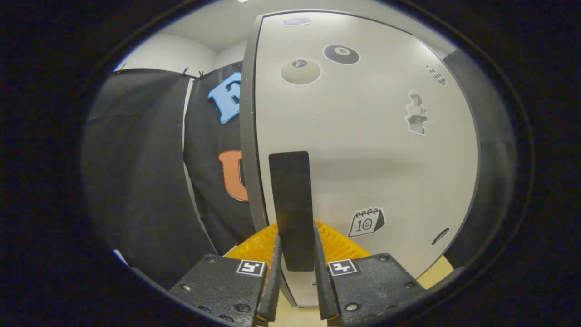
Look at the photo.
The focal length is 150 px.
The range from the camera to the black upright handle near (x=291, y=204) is 123 millimetres.
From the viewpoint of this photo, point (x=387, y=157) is 139 millimetres away.
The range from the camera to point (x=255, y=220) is 171 millimetres.
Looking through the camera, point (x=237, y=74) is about 733 millimetres away.
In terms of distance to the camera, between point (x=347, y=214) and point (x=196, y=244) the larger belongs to point (x=196, y=244).
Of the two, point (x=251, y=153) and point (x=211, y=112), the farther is point (x=211, y=112).
